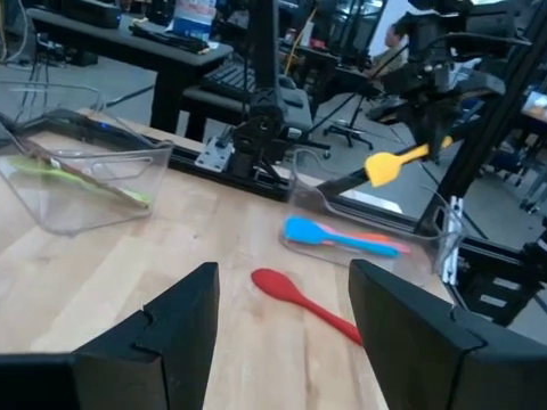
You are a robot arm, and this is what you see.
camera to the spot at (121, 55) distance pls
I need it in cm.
Estimated at 93.3 cm.
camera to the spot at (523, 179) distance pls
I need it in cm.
Around 507.6 cm.
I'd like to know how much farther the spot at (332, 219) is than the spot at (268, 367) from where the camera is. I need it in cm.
By about 21.8 cm.
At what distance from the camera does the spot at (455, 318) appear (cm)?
I'd estimate 7.1 cm.
